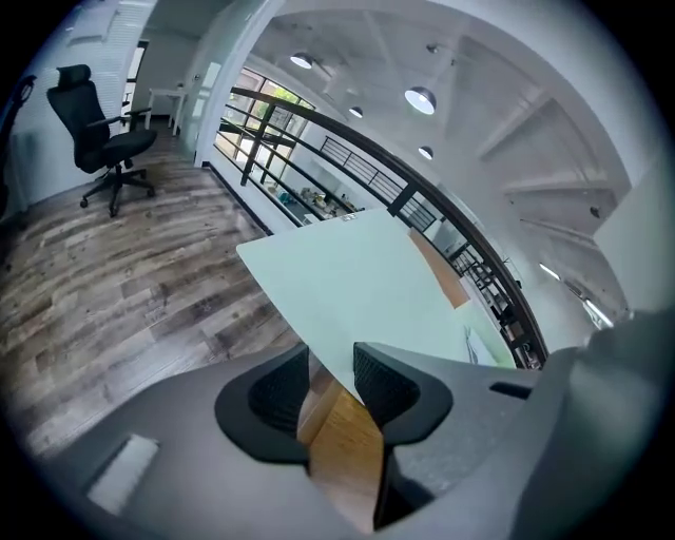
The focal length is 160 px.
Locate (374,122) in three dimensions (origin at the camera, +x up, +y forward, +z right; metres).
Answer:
(5.761, 4.917, 1.565)

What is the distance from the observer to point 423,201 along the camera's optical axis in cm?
564.3

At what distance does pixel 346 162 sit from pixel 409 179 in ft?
23.245

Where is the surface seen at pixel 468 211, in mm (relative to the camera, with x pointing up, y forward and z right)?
(2208, 4964, 5217)

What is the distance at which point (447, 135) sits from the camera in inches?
152.31

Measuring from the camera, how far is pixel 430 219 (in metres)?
5.811

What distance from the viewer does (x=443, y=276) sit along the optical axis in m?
0.493

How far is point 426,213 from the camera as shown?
5.786 m

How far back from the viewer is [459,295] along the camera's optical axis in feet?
1.532

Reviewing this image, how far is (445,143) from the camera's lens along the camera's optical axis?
408.8 centimetres

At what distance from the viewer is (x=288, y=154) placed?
5963 millimetres

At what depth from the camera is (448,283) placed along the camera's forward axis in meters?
0.482

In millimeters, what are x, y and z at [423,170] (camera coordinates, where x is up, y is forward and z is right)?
(3729, 5066, 3358)
